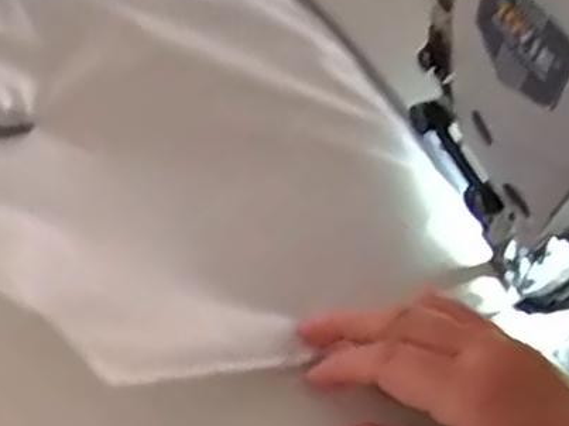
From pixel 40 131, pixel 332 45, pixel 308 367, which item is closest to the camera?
pixel 308 367

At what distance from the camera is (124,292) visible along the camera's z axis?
424mm

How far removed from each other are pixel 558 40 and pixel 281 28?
26.2 centimetres

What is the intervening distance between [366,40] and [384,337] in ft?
0.714

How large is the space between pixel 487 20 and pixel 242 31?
0.218 metres

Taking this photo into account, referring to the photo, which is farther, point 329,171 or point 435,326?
point 329,171

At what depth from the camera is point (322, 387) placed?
1.322 feet

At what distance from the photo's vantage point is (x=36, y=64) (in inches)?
20.34

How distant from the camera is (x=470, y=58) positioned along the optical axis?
35.2 cm

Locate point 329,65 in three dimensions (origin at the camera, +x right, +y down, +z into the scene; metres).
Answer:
(0.025, -0.082, 0.528)

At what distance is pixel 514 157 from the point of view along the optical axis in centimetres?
34.8

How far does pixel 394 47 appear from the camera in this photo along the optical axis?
0.534m

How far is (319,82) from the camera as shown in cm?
51.4

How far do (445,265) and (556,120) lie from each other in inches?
6.34

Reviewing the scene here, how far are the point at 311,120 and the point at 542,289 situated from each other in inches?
5.73

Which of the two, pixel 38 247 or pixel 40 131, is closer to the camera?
pixel 38 247

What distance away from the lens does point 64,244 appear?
43.6cm

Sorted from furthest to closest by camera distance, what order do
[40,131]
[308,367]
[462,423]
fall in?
1. [40,131]
2. [308,367]
3. [462,423]

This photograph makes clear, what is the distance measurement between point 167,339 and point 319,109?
161 mm

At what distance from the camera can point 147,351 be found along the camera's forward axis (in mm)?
398

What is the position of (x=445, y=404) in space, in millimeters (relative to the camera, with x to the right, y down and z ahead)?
(62, 74, 369)

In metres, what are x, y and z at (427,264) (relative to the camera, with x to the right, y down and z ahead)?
(0.070, 0.025, 0.471)
